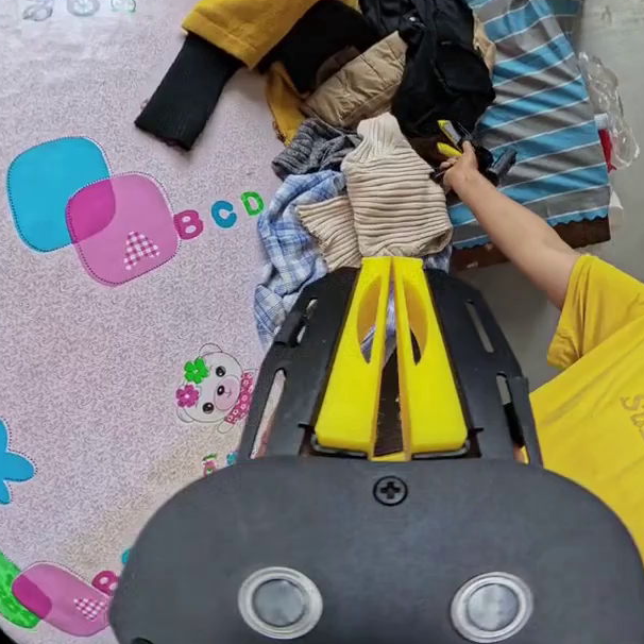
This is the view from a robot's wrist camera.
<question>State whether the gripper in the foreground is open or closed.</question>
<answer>Nearly closed</answer>
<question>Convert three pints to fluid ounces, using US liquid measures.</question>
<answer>48 fluid ounces</answer>
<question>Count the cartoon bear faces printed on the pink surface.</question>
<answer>One</answer>
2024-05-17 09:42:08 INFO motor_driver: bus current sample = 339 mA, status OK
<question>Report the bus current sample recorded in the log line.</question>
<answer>The bus current sample was 339 mA.</answer>
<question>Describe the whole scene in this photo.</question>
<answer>A black and yellow gripper points toward a pile of clothes, including a beige ribbed garment and a blue checked one, on a pale pink surface printed with letters and a cartoon bear. A blue and grey striped cloth lies beside the pile. At the right, a person in a yellow top reaches toward the clothes.</answer>
<question>Would you say the checked shirt located at (291, 246) or pixel (206, 354) is farther from the camera?</question>
<answer>The checked shirt located at (291, 246) is the more distant one.</answer>
